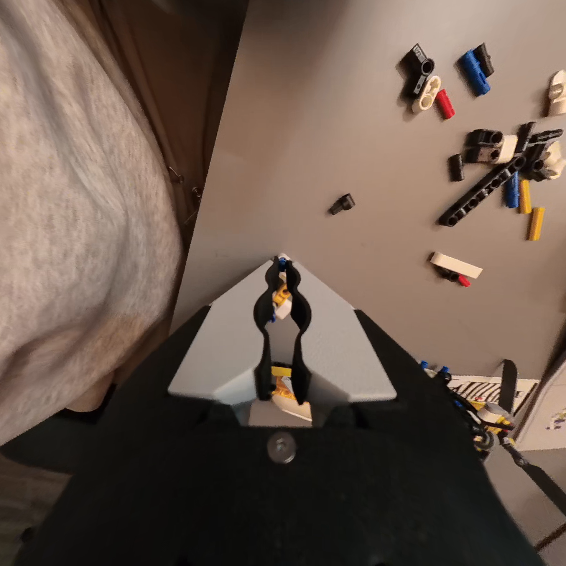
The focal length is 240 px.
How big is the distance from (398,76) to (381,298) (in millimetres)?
137

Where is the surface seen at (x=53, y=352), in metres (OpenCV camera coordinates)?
(-0.123, 0.037, 0.127)

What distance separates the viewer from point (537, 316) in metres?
0.199

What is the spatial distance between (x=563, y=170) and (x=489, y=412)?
0.175 m

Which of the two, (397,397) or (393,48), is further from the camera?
(393,48)

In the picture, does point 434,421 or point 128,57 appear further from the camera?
point 128,57

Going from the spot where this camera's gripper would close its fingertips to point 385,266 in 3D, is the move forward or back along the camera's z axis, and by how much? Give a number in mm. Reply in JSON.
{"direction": "forward", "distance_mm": 20}

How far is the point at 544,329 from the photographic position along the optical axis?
0.205 m

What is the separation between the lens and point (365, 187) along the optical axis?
0.498ft

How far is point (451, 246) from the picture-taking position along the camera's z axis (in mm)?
171

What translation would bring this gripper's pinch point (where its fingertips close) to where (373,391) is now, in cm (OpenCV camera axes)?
(2.5, 4.4, -8.8)

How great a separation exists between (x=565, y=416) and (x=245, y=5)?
46.4 cm

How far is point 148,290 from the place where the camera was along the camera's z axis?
0.561 ft

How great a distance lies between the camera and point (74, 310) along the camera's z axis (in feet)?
0.385

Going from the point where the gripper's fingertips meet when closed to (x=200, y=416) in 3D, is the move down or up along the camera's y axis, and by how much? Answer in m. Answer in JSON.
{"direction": "down", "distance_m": 0.048}

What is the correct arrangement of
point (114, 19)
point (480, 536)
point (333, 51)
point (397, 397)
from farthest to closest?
1. point (114, 19)
2. point (333, 51)
3. point (397, 397)
4. point (480, 536)

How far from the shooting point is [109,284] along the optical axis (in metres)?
0.135

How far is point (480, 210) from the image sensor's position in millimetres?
162

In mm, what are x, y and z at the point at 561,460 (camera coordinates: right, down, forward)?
(328, 209, 280)

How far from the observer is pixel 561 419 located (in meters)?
0.248

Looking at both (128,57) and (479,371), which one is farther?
(479,371)

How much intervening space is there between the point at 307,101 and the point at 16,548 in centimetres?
269.5

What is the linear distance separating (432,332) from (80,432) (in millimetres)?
405

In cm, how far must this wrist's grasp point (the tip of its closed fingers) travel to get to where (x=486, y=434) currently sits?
21.3

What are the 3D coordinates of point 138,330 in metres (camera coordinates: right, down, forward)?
(-0.110, 0.036, 0.182)

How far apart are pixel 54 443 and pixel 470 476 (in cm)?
43.0

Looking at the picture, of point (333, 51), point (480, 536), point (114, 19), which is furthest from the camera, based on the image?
point (114, 19)
